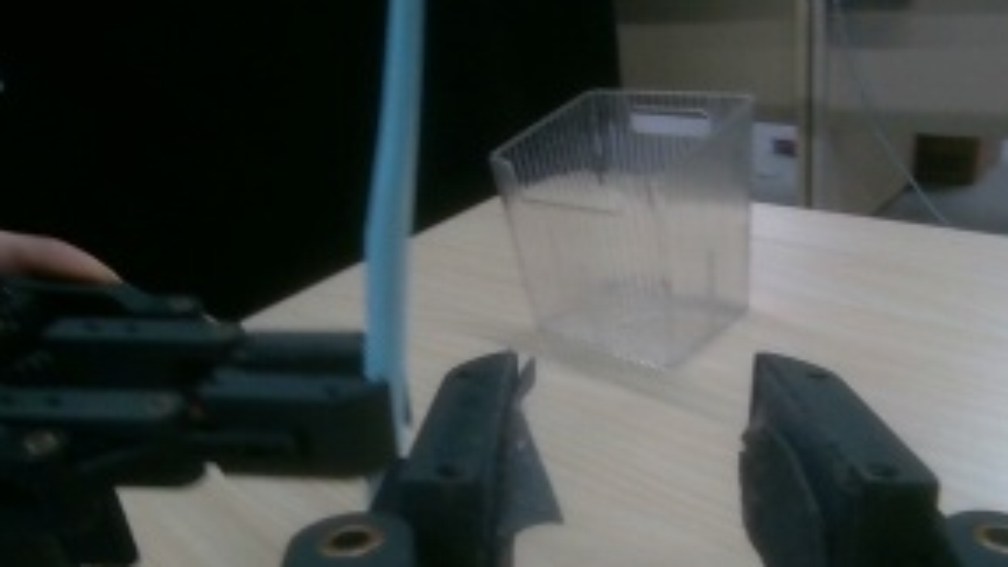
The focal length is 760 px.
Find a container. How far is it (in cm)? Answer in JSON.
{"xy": [631, 285], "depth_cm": 37.4}
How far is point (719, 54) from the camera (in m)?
1.819
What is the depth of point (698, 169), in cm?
34.9
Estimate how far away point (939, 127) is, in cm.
158.9
